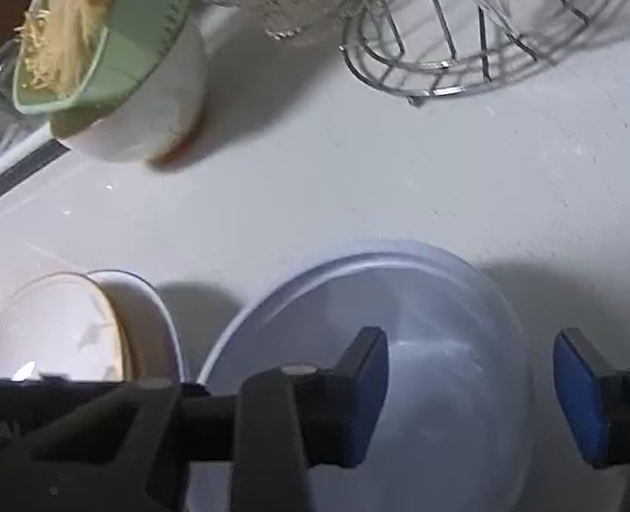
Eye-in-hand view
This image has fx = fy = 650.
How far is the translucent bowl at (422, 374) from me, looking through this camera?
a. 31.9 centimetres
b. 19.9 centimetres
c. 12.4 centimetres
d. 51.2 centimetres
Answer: b
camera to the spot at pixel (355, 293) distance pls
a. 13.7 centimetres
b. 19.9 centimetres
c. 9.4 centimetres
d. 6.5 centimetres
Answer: b
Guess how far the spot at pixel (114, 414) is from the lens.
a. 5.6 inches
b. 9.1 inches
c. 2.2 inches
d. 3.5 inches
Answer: d
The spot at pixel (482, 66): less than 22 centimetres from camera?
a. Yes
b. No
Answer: b
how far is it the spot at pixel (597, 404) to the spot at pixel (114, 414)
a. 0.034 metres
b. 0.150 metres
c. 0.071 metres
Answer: c
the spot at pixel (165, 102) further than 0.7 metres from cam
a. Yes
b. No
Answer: b
